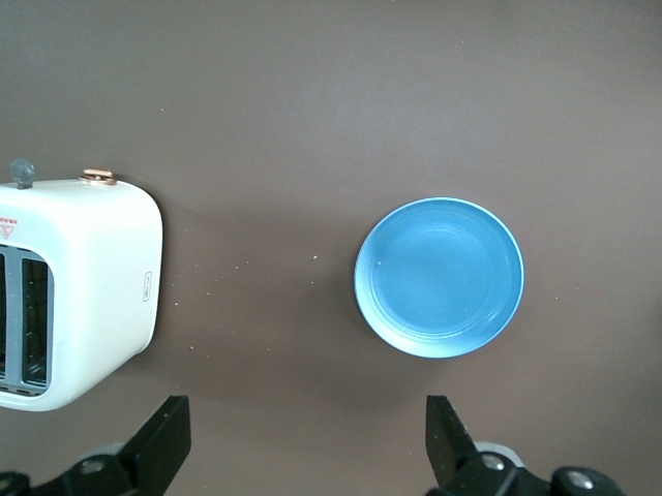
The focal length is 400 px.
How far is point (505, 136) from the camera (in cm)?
46.1
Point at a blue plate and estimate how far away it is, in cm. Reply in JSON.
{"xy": [440, 273], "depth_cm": 49.3}
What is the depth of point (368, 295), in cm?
49.6
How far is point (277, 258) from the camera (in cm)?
51.1
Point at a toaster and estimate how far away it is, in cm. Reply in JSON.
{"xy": [81, 240], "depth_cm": 36.3}
